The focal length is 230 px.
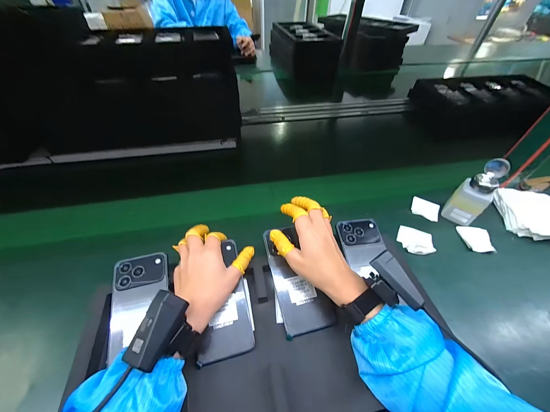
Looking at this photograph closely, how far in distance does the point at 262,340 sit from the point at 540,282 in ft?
1.570

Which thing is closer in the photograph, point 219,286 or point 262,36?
point 219,286

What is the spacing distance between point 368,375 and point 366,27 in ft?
4.820

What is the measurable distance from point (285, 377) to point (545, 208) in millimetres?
611

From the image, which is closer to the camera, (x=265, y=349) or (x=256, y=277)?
(x=265, y=349)

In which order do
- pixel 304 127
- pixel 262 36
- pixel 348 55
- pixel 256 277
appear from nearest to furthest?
1. pixel 256 277
2. pixel 348 55
3. pixel 304 127
4. pixel 262 36

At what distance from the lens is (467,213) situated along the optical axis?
457 mm

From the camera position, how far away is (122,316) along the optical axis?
31.8cm

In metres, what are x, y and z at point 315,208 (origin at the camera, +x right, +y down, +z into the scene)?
(0.062, 0.004, 0.353)

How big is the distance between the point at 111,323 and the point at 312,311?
0.275m

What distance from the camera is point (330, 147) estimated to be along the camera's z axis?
128.0 centimetres

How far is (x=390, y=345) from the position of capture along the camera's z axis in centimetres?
25.9

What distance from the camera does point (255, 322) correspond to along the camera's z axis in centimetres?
33.9

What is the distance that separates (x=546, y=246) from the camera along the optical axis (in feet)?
1.461

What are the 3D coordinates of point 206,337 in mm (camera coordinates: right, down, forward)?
(-92, 177, 313)

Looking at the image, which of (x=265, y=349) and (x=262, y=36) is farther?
(x=262, y=36)

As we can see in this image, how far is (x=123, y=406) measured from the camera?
21.2 centimetres

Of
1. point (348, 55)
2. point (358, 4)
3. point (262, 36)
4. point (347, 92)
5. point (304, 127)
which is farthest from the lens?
point (262, 36)

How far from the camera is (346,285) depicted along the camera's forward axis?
0.300m

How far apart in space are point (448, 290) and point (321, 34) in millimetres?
1134

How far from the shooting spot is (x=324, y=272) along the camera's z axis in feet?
1.011

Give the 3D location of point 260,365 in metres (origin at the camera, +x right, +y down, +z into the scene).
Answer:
(-0.019, 0.203, 0.295)

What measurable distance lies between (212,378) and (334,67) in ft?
4.055
